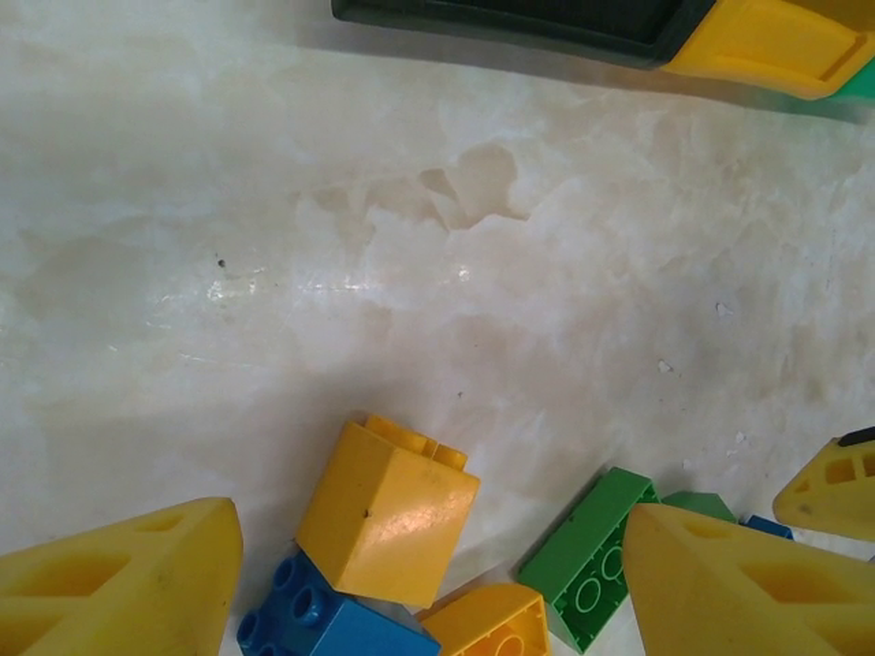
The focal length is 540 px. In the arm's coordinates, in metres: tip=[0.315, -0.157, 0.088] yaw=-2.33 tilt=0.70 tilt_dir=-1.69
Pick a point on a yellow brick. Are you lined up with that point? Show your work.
Yellow brick: at (390, 506)
Where the gripper would land if it went straight down: (290, 437)
Error right in the picture ≈ 0.015 m
Error up in the picture ≈ -0.013 m
Picture right, in the arm's axes = (cos(yaw), sin(yaw)) = (cos(-2.33), sin(-2.33)) = (-0.688, -0.725)
Picture up, in the arm's axes = (-sin(yaw), cos(yaw)) = (0.725, -0.688)
Move = error right * picture right + error up * picture up = 0.015 * (-0.688, -0.725) + (-0.013) * (0.725, -0.688) = (-0.020, -0.002) m
Target = tip + move = (0.315, -0.157) + (-0.020, -0.002) = (0.295, -0.159) m
Length of the move = sqrt((-0.020)^2 + (-0.002)^2) = 0.02010 m
Lined up (within 0.02 m)? 0.02010 >= 0.02, so no
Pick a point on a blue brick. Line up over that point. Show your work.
Blue brick: at (305, 618)
Where the gripper would land if it went straight down: (290, 437)
Error right in the picture ≈ -0.005 m (as if seen from straight overhead; perspective puts the point's pixel right of the landing spot)
Error up in the picture ≈ -0.039 m
Picture right, in the arm's axes = (cos(yaw), sin(yaw)) = (cos(-2.33), sin(-2.33)) = (-0.688, -0.725)
Picture up, in the arm's axes = (-sin(yaw), cos(yaw)) = (0.725, -0.688)
Move = error right * picture right + error up * picture up = -0.005 * (-0.688, -0.725) + (-0.039) * (0.725, -0.688) = (-0.025, 0.030) m
Target = tip + move = (0.315, -0.157) + (-0.025, 0.030) = (0.290, -0.127) m
Length of the move = sqrt((-0.025)^2 + 0.030^2) = 0.039 m
Lined up already (within 0.02 m)? 0.039 >= 0.02, so no
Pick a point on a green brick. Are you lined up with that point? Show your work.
Green brick: at (576, 567)
Where the gripper would land if it went straight down: (290, 437)
Error right in the picture ≈ 0.097 m
Error up in the picture ≈ -0.056 m
Picture right, in the arm's axes = (cos(yaw), sin(yaw)) = (cos(-2.33), sin(-2.33)) = (-0.688, -0.725)
Picture up, in the arm's axes = (-sin(yaw), cos(yaw)) = (0.725, -0.688)
Move = error right * picture right + error up * picture up = 0.097 * (-0.688, -0.725) + (-0.056) * (0.725, -0.688) = (-0.107, -0.032) m
Target = tip + move = (0.315, -0.157) + (-0.107, -0.032) = (0.208, -0.189) m
Length of the move = sqrt((-0.107)^2 + (-0.032)^2) = 0.112 m
Lined up (within 0.02 m)? 0.112 >= 0.02, so no
